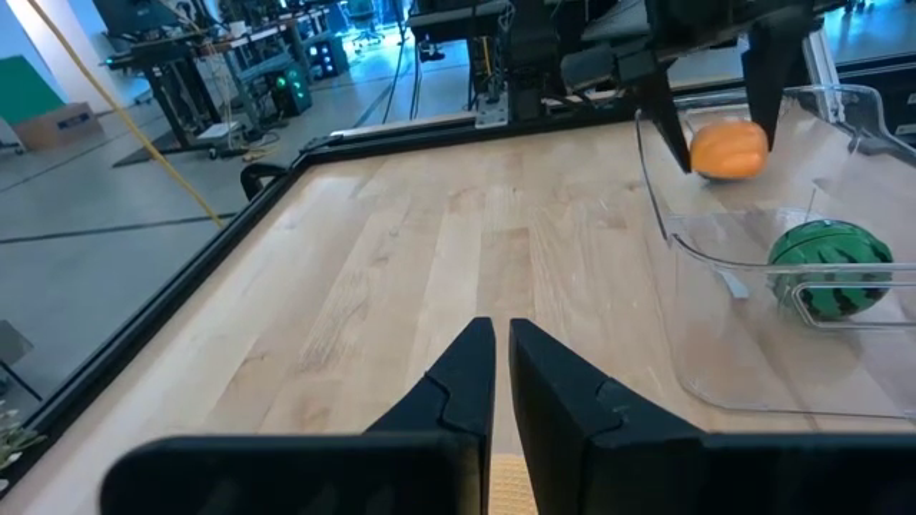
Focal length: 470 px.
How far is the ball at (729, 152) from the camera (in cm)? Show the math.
True span ≈ 3.8 cm
Endpoints: (729, 120), (729, 179)
Apparent span = 179 - 120 = 59 px
Depth = focal length × true span / apparent span = 470 × 3.8 / 59 = 30.3 cm
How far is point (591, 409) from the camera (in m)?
0.064
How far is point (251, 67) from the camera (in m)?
3.779
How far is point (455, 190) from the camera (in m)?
0.581
